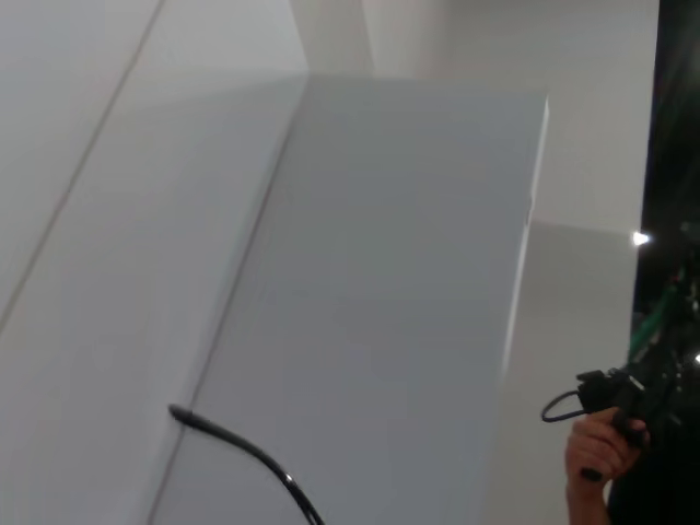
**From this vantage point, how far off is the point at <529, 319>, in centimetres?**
The point at <529, 319> sits about 170.2 centimetres away.

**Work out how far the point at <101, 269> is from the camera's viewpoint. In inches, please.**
I'd say 23.8 inches.

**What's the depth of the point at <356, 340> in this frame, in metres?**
Roughly 0.799 metres.

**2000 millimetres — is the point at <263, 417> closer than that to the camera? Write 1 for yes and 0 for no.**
1

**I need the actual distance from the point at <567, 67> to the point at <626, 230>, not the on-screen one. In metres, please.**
approx 0.582 metres

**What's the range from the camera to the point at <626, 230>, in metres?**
Its depth is about 1.814 metres.

